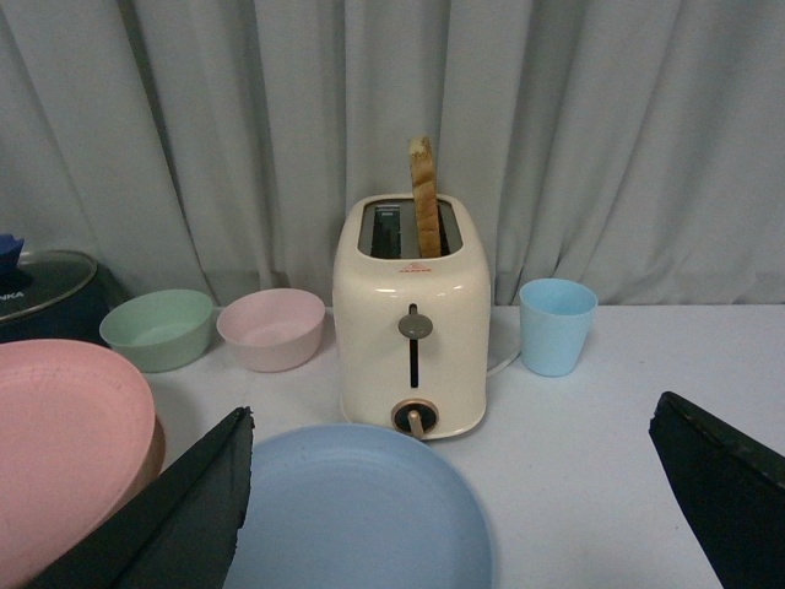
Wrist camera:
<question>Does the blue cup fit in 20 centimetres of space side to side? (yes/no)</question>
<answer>yes</answer>
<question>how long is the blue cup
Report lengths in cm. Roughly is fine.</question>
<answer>roughly 10 centimetres</answer>
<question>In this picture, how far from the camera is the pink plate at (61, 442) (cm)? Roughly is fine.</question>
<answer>roughly 43 centimetres</answer>
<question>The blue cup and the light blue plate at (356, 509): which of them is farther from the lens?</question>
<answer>the blue cup</answer>
